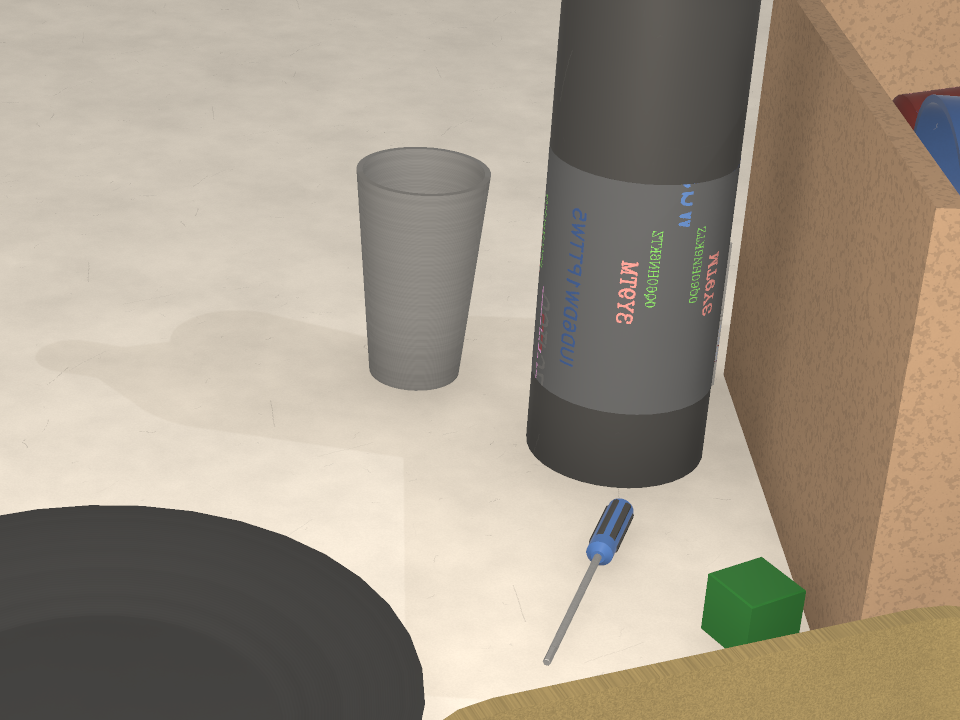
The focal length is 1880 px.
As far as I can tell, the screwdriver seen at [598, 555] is 33 in from the camera.
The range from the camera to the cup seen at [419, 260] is 37 in.
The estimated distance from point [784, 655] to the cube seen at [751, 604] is 4 in.
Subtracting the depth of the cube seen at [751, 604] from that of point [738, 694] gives -4 in.
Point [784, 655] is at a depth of 26 in.
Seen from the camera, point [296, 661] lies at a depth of 29 in.
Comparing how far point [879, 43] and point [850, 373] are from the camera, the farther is point [879, 43].
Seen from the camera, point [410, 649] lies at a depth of 29 in.
